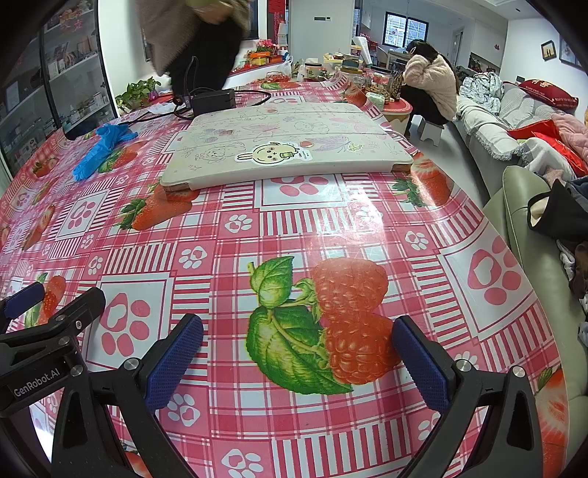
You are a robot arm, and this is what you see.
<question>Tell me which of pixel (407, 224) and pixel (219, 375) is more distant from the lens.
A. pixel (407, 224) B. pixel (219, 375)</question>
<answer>A. pixel (407, 224)</answer>
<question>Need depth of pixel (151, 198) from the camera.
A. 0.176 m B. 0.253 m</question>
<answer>A. 0.176 m</answer>
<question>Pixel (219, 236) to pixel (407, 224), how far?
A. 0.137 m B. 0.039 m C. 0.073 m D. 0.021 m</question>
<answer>A. 0.137 m</answer>
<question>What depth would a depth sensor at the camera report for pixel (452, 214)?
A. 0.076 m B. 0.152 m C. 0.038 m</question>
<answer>B. 0.152 m</answer>
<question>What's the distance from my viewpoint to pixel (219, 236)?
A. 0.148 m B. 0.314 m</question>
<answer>A. 0.148 m</answer>
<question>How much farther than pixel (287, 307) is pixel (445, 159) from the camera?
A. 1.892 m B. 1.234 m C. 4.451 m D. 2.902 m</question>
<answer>B. 1.234 m</answer>
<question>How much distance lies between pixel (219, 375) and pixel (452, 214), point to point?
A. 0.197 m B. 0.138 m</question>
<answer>A. 0.197 m</answer>
